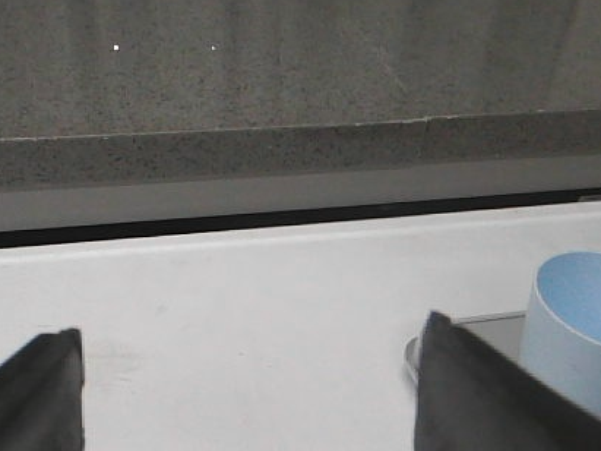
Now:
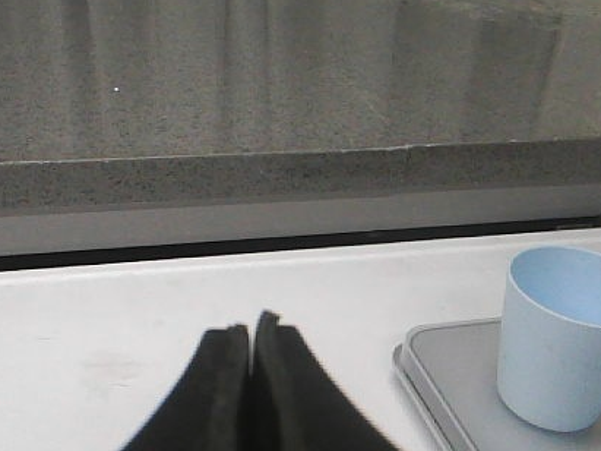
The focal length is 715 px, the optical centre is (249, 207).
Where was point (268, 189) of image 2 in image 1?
[277, 164]
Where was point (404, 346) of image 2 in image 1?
[418, 340]
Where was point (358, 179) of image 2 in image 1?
[373, 153]
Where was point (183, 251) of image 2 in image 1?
[187, 225]
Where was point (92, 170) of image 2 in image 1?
[90, 147]
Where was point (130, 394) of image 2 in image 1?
[132, 390]
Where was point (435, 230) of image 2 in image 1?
[451, 202]
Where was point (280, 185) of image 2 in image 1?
[289, 160]
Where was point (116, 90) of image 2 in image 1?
[116, 48]
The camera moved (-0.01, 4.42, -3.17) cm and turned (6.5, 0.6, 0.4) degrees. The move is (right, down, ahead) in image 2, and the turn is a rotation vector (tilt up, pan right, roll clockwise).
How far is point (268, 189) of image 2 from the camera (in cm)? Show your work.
In image 1: (277, 164)
Lens distortion: small
With the camera's turn undone = (277, 164) rotated by (-6.5, -0.6, -0.4) degrees = (269, 245)
Shift in y = 245 − 189 = 56 px
Pixels from centre = 245 − 207 = 38 px
Depth = (focal length × move down − pixels from centre × move ahead) / shift = (715 × 4.42 − 38 × (-3.17)) / 56 = (3160.3 − (-120.46)) / 56 = 3280.76 / 56 = 58.6 cm
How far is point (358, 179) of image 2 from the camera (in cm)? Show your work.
In image 1: (373, 153)
Lens distortion: small
With the camera's turn undone = (373, 153) rotated by (-6.5, -0.6, -0.4) degrees = (365, 233)
Shift in y = 233 − 179 = 54 px
Pixels from centre = 233 − 207 = 26 px
Depth = (focal length × move down − pixels from centre × move ahead) / shift = (715 × 4.42 − 26 × (-3.17)) / 54 = (3160.3 − (-82.42)) / 54 = 3242.72 / 54 = 60.1 cm
